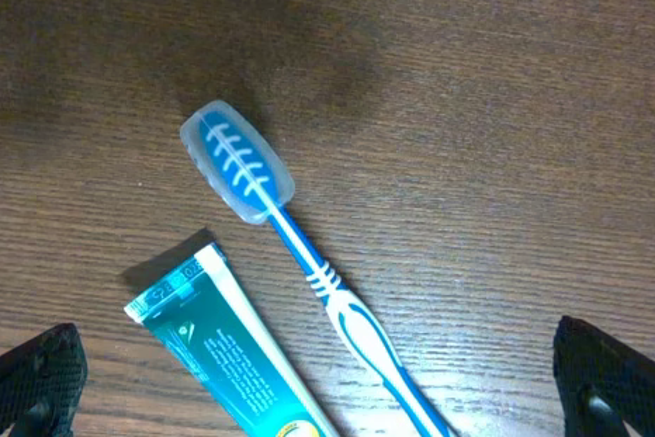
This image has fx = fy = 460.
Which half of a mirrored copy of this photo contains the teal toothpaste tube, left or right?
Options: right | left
right
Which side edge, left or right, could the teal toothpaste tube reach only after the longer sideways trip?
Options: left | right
right
